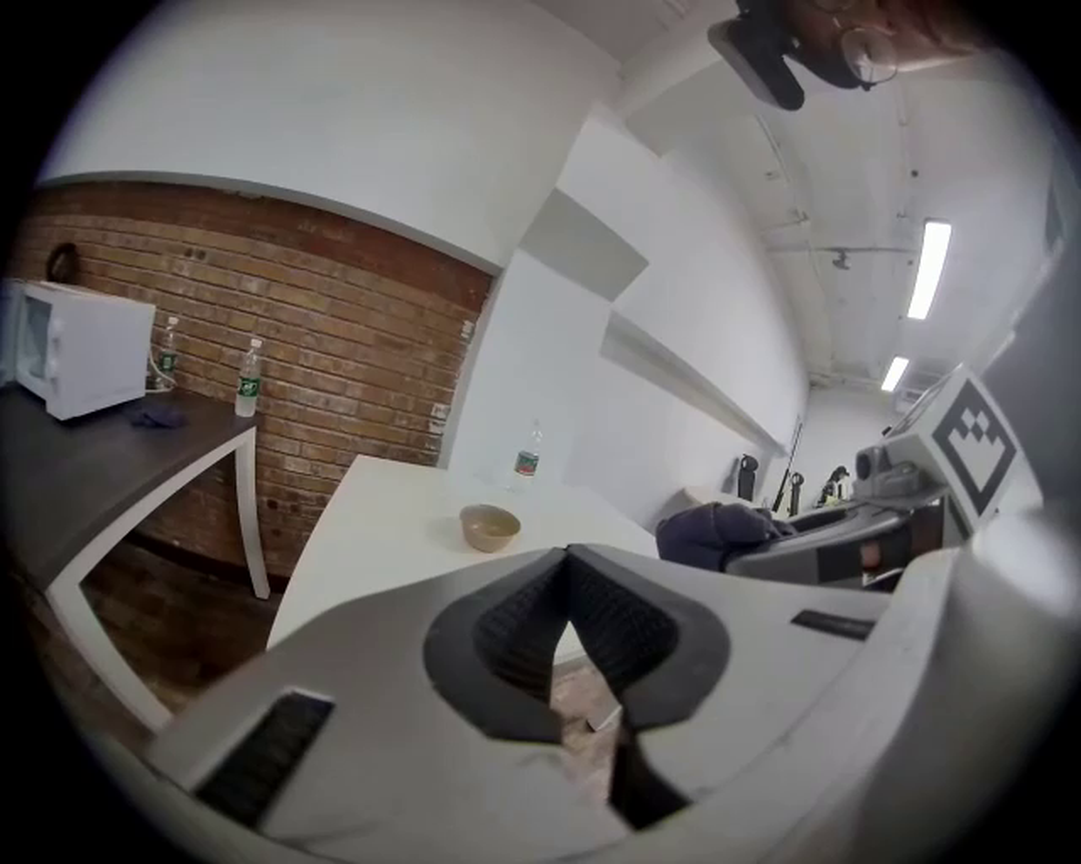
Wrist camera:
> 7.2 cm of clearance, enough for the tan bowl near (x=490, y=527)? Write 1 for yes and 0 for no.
0
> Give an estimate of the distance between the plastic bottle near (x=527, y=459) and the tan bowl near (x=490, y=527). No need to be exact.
26 cm
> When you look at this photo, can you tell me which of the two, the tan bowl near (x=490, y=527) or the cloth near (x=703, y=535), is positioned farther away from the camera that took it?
the tan bowl
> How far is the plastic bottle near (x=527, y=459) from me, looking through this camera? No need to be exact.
69 cm
